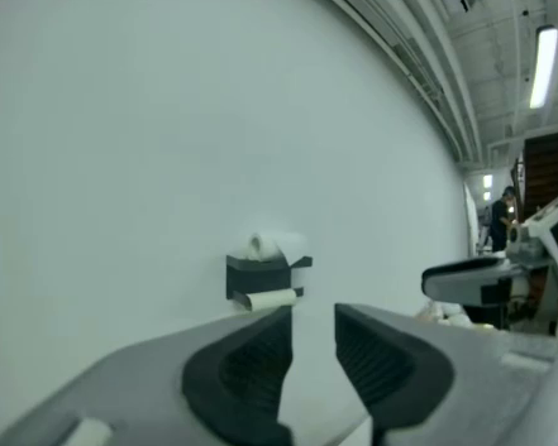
Question: What's the depth to the surface at (222, 43) (cm)?
Answer: Estimated at 39.8 centimeters.

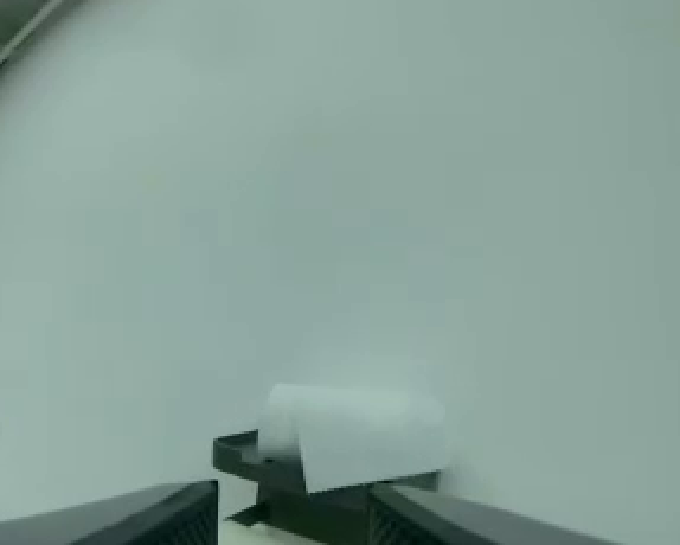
Question: What's the depth to the surface at (486, 494) (cm)?
Answer: Estimated at 23.0 centimeters.

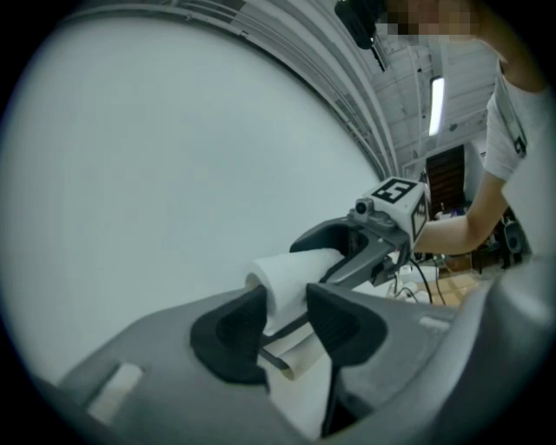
Question: What's the depth to the surface at (385, 294) (cm)?
Answer: Estimated at 78.5 centimeters.

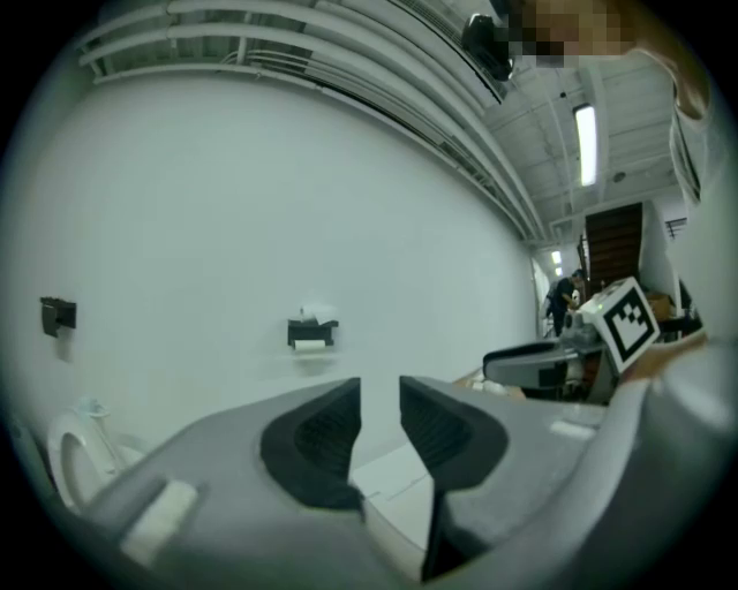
Question: What's the depth to the surface at (512, 281) (cm)?
Answer: Estimated at 197.2 centimeters.

